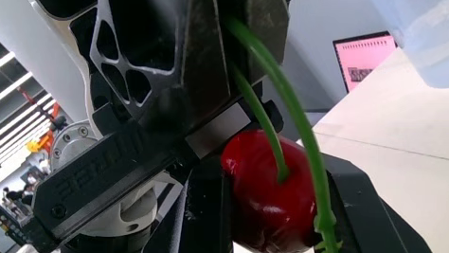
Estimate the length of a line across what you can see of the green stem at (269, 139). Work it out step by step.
True span: about 2.4 cm
Edge pixels: (239, 69), (286, 178)
Span in the image = sqrt((286 - 239)^2 + (178 - 69)^2) = 119 px
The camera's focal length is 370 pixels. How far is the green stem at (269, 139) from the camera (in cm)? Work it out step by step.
Distance from the camera = focal length * true span / span in the image = 370 * 2.4 / 119 = 7.5 cm
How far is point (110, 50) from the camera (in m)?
0.080
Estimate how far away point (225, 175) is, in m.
0.076
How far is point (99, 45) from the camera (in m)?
0.081
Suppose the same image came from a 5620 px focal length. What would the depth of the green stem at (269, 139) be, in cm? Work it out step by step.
Distance from the camera = focal length * true span / span in the image = 5620 * 2.4 / 119 = 113.3 cm
